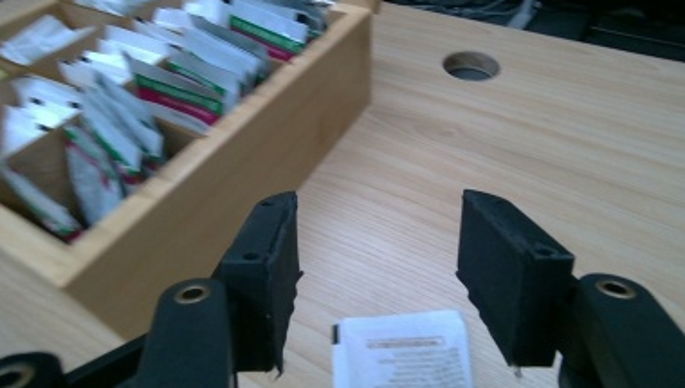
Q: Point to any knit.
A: no knit in this image
